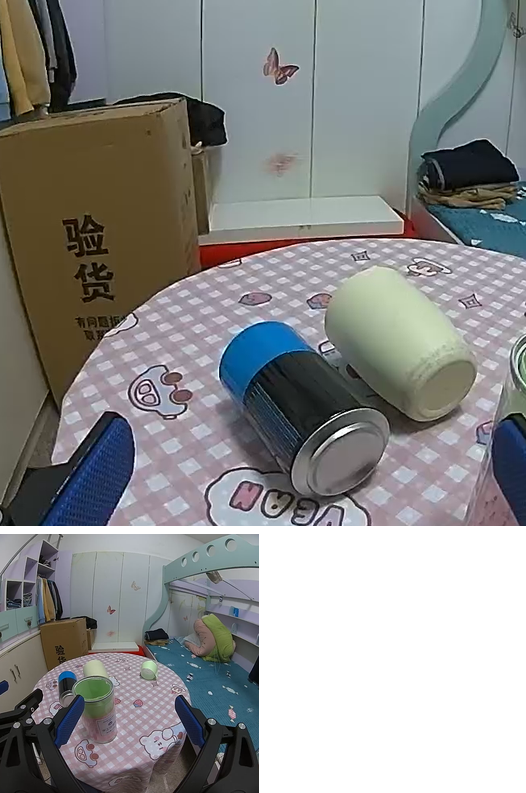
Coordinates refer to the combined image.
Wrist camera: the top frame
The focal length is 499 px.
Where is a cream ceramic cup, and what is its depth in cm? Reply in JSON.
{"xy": [399, 345], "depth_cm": 32.0}
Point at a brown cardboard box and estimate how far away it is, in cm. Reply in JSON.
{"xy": [105, 237], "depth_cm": 109.5}
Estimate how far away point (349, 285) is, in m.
0.370
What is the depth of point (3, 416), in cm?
100.6
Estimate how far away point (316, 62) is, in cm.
164.5
